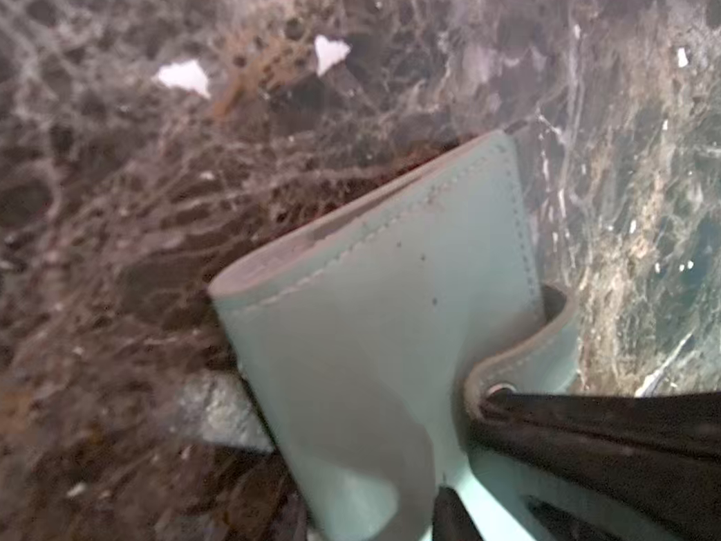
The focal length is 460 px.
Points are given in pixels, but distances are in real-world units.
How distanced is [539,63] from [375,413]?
0.317 ft

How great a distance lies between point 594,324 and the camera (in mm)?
160

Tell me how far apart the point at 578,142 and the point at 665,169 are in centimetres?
5.8

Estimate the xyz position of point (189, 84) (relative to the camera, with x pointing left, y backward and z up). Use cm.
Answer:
(2.9, -7.7, 2.9)

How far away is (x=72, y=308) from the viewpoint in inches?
2.88

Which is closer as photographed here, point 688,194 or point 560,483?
point 560,483

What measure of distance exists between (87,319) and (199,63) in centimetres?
4.3

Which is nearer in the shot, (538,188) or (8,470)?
(8,470)

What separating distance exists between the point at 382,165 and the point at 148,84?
0.156 feet

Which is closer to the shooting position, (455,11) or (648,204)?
(455,11)

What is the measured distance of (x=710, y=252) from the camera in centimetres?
20.6

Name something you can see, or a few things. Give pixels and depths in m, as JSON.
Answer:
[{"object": "closed card holder", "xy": [384, 308], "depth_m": 0.086}]

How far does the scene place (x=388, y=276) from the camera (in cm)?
8.6

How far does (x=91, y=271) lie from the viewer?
2.89 inches

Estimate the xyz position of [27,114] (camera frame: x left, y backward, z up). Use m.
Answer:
(0.047, -0.066, 0.021)

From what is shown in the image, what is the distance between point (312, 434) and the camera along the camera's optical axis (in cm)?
8.4

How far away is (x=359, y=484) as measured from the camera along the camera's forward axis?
0.295 feet

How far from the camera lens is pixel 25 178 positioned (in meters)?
0.067
